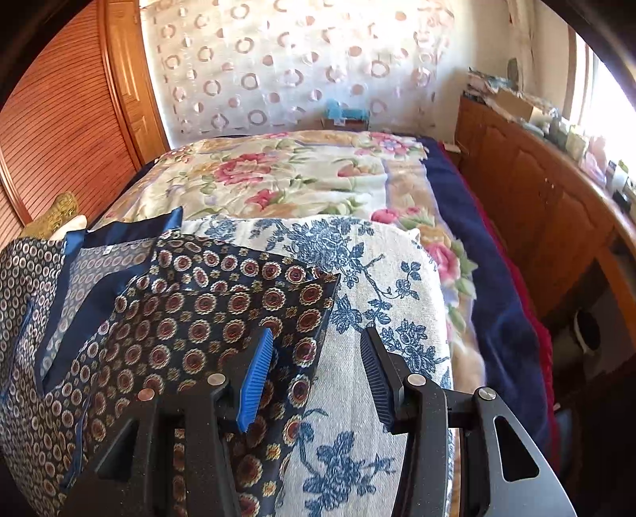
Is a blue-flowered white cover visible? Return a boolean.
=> True
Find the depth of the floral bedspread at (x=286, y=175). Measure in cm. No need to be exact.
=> Somewhere near 79 cm.
